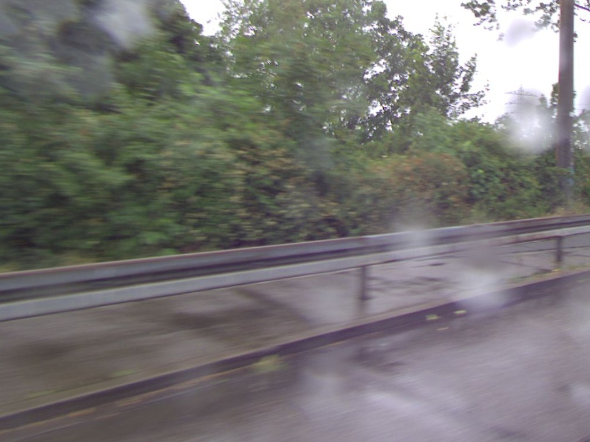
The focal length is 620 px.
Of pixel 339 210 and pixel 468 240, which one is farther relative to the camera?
pixel 339 210

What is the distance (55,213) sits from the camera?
26.4 feet

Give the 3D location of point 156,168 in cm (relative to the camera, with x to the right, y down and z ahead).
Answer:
(-179, -68, 866)

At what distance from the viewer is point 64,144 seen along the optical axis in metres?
8.48

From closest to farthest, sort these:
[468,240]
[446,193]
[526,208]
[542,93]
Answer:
[468,240]
[446,193]
[526,208]
[542,93]

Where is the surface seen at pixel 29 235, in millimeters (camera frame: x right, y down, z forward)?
(-3037, 131, 7987)

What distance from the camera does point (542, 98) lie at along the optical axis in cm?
1706

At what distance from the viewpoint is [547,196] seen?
1607cm

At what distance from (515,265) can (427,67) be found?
55.9ft

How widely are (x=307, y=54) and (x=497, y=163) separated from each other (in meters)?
6.07

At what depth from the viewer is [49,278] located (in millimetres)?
7780

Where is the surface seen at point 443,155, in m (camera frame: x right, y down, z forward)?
(3.13, -1.32, 12.76)

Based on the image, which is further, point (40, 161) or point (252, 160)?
point (252, 160)

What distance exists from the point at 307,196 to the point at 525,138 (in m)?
8.05

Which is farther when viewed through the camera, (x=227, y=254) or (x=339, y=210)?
(x=339, y=210)

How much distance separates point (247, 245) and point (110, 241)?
2.25m

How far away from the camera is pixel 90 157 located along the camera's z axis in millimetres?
8708

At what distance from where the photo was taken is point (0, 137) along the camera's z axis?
7705mm

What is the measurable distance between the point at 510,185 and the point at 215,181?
8383 mm

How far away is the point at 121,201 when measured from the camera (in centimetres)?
860

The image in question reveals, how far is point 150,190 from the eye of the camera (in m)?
8.82

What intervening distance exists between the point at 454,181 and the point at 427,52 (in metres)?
13.3

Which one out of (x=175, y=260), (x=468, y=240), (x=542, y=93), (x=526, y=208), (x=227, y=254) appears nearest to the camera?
(x=468, y=240)
